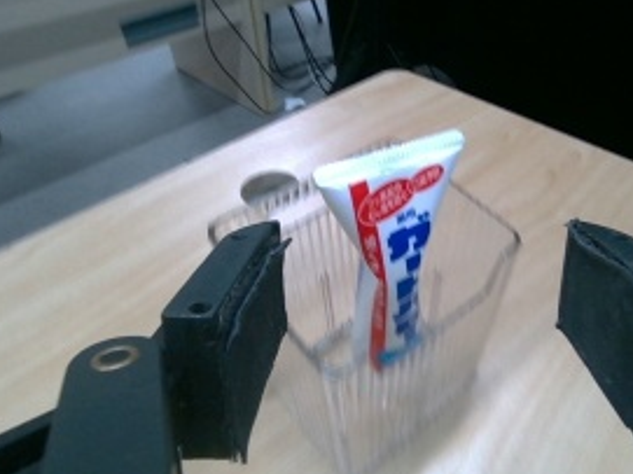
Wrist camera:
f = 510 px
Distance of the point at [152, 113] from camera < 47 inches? No
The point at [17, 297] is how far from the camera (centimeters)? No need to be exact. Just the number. 36
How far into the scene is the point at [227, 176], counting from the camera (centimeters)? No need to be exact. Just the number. 45
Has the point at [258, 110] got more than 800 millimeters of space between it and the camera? Yes
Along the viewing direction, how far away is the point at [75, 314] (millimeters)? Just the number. 350
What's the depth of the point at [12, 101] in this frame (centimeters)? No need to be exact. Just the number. 187
